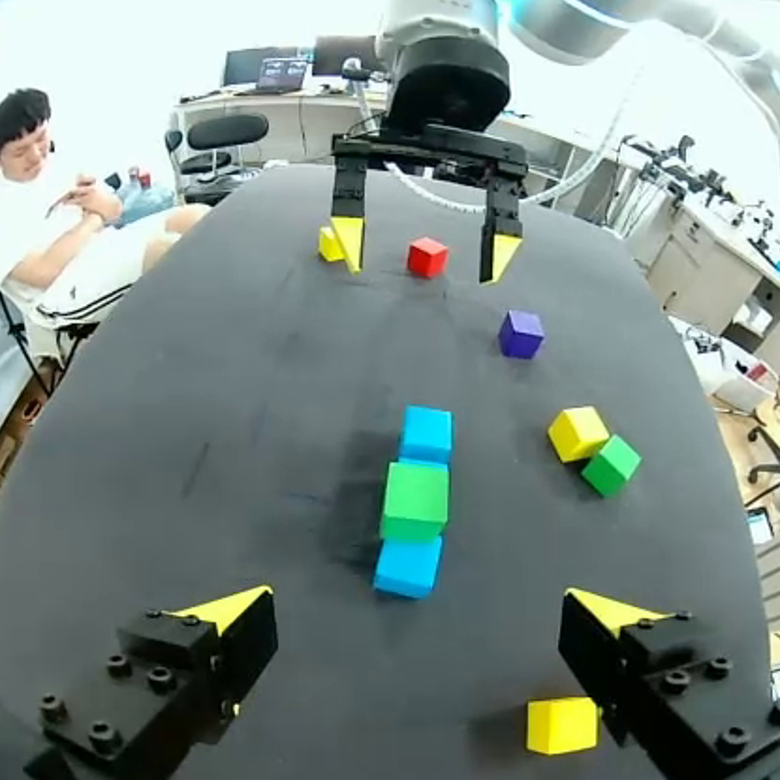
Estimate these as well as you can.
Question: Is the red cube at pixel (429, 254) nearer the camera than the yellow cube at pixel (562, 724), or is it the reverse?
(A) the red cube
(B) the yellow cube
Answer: B

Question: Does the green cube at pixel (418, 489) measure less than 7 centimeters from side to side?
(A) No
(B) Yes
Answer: B

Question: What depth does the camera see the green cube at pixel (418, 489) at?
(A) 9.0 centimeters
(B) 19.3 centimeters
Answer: B

